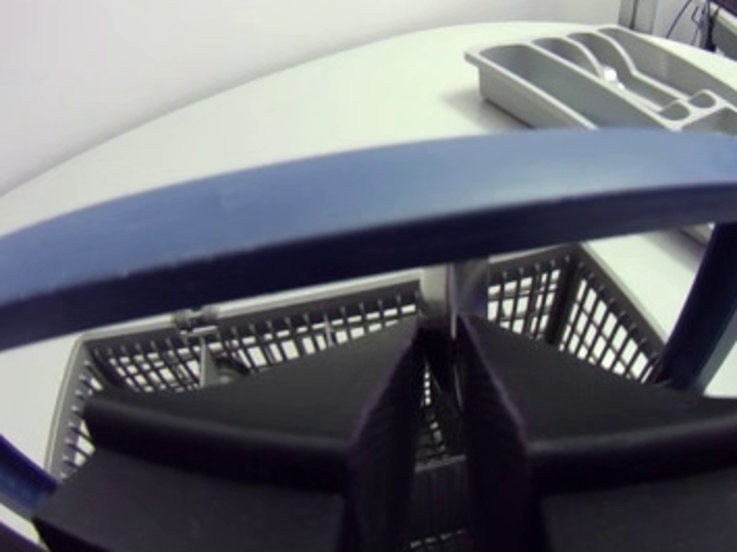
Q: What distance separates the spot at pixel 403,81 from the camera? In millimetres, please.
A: 570 mm
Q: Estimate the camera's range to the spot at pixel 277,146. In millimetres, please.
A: 487 mm
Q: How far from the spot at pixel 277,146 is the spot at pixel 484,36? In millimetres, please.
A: 430 mm
